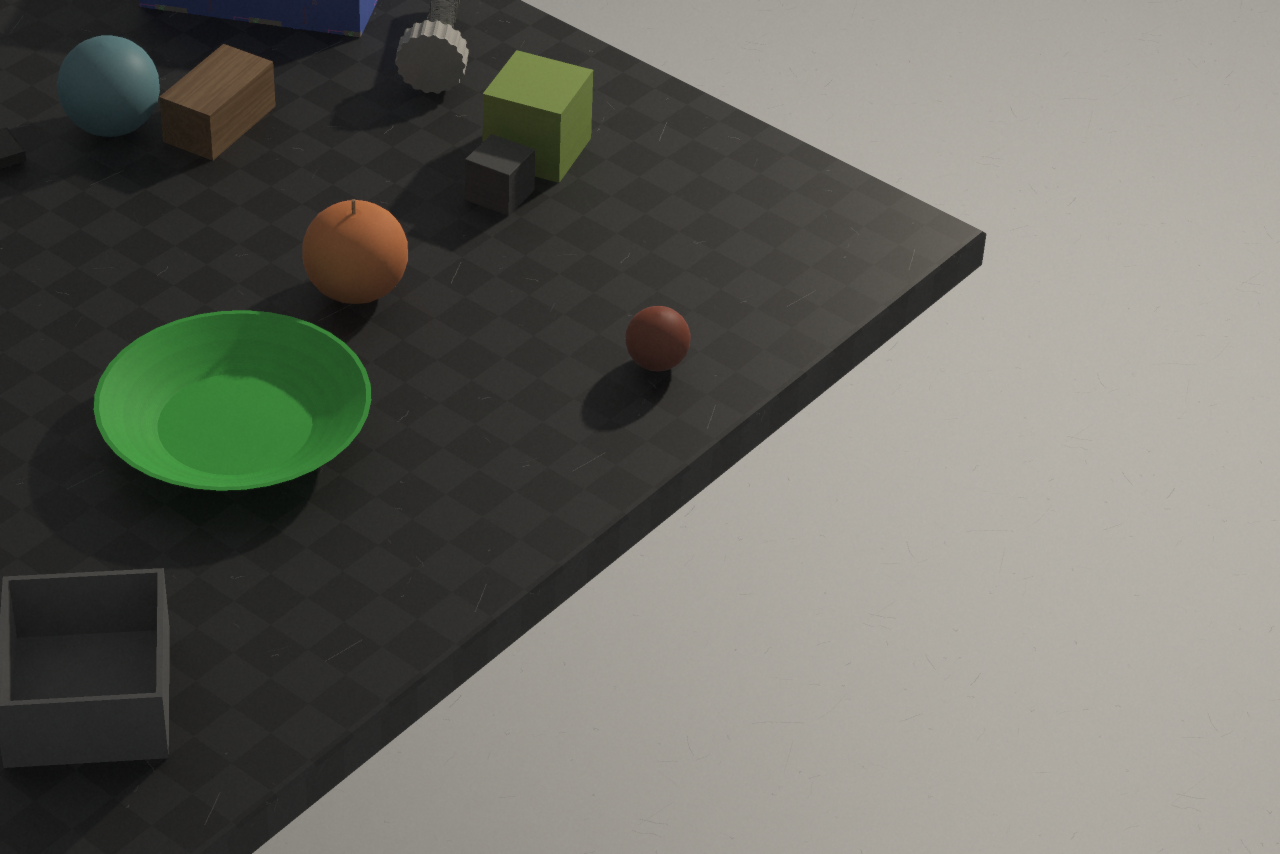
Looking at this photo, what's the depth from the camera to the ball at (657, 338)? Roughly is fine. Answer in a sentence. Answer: From the look of it, the ball at (657, 338) is 1.8 m from the camera.
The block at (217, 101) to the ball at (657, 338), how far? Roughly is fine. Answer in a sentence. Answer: As the crow flies, the block at (217, 101) to the ball at (657, 338) is 0.4 m.
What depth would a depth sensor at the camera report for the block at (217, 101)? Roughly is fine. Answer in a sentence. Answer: Seen from the camera, the block at (217, 101) lies at a depth of 1.9 m.
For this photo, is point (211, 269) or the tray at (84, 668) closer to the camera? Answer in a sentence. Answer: The nearer to the camera, of point (211, 269) and the tray at (84, 668), is the tray at (84, 668).
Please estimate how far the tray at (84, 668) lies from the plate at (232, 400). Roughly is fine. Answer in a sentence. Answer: The tray at (84, 668) and the plate at (232, 400) sit about 0.2 m from each other.
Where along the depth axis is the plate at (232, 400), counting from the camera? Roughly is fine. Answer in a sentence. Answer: In camera coordinates, the plate at (232, 400) has a depth of 1.7 m.
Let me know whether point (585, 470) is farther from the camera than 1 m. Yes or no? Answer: Yes.
